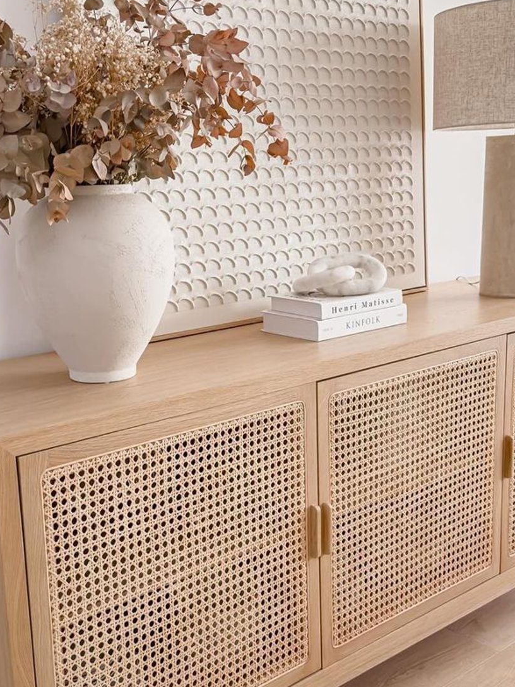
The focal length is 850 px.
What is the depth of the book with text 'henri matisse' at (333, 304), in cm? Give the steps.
Opposite edges: (266, 310), (402, 302)
True span ~ 27.8 cm
Apparent span = sqrt((402 - 266)**2 + (310 - 302)**2) = 136 px
Depth = focal length * true span / apparent span = 850 * 27.8 / 136 = 173.8 cm
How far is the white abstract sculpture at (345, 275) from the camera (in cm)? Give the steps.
Opposite edges: (294, 281), (387, 277)
True span ~ 19.8 cm
Apparent span = sqrt((387 - 294)**2 + (281 - 277)**2) = 93 px
Depth = focal length * true span / apparent span = 850 * 19.8 / 93 = 181.0 cm
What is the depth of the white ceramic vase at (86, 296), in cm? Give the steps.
Opposite edges: (94, 186), (94, 384)
True span ~ 30.7 cm
Apparent span = 384 - 186 = 198 px
Depth = focal length * true span / apparent span = 850 * 30.7 / 198 = 131.8 cm
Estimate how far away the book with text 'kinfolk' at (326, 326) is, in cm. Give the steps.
Opposite edges: (262, 328), (407, 320)
True span ~ 29.6 cm
Apparent span = sqrt((407 - 262)**2 + (328 - 320)**2) = 145 px
Depth = focal length * true span / apparent span = 850 * 29.6 / 145 = 173.5 cm
